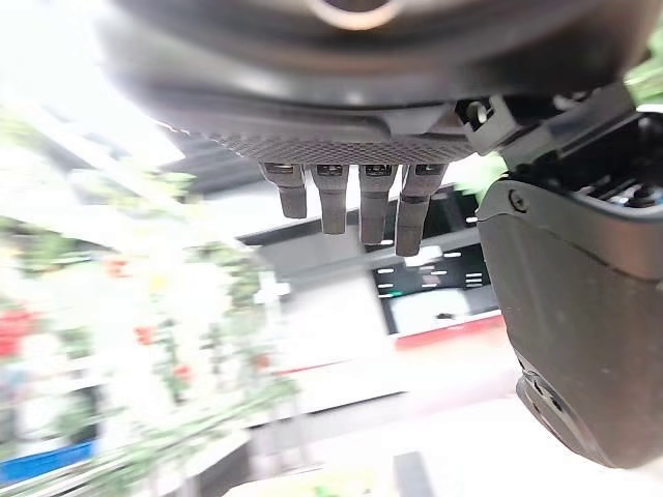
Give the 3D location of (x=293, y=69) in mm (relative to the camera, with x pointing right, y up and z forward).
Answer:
(-8, 30, 50)

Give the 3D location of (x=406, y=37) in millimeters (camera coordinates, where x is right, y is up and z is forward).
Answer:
(9, 33, 48)

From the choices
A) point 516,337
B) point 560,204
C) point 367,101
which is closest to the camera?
point 367,101

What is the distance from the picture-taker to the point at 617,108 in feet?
0.226

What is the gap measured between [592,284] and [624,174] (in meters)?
0.028

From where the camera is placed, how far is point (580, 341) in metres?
0.096

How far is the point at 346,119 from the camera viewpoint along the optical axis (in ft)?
0.199

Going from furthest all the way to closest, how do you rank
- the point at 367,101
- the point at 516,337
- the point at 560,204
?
the point at 516,337
the point at 560,204
the point at 367,101

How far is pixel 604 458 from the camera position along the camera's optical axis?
4.47 inches

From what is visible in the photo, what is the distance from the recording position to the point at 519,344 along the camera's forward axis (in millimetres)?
123

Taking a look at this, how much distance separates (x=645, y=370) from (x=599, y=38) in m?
0.085

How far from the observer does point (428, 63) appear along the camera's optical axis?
50 mm

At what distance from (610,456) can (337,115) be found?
0.143m

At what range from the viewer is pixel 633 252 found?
0.071 metres

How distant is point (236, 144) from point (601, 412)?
0.136 metres

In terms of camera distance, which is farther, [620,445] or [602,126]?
[620,445]

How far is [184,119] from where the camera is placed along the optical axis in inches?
2.39

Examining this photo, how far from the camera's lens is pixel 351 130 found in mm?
63

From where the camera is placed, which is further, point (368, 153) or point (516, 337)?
point (516, 337)

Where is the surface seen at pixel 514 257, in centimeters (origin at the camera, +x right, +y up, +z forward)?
(5.4, 0.1, 10.2)

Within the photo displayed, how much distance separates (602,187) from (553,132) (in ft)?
0.062

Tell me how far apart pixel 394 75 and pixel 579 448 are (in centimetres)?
15.0

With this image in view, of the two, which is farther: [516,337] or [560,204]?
[516,337]
